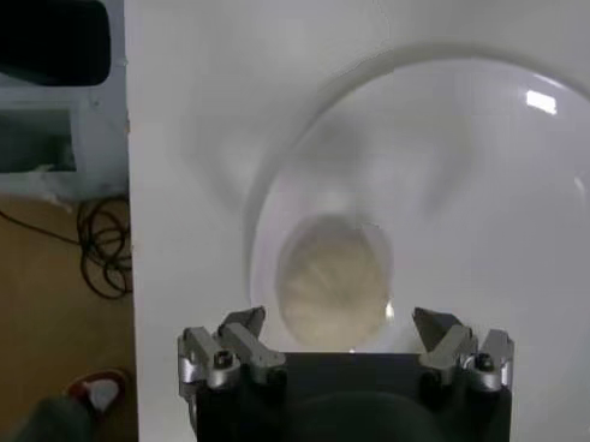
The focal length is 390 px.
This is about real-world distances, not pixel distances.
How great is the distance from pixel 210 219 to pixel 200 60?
12.0 centimetres

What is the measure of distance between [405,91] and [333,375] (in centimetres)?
21.7

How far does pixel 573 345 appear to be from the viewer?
30.2 cm

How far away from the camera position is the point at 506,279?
30.1cm

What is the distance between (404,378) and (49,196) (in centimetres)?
89.1

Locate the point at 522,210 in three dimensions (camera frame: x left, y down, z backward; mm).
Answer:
(-180, -8, -299)

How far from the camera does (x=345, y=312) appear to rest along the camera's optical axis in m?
0.299

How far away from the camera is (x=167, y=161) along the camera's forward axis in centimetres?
30.3

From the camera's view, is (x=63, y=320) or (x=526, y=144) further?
(x=63, y=320)

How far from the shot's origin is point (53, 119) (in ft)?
2.703

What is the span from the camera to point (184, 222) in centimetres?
30.4

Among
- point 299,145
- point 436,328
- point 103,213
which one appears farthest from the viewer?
point 103,213

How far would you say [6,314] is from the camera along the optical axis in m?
1.032

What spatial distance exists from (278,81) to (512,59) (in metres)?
0.186

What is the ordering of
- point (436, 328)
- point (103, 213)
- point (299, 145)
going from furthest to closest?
point (103, 213)
point (299, 145)
point (436, 328)

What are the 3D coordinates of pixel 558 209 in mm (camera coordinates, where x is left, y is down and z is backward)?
(-210, -9, -298)

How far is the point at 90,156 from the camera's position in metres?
0.829

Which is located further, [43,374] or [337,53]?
[43,374]

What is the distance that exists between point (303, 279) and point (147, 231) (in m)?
0.123

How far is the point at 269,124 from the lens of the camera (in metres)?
0.302

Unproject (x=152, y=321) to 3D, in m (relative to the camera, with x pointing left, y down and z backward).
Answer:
(0.108, 0.076, -0.305)

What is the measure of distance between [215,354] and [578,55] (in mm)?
348

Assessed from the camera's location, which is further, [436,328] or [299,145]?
[299,145]
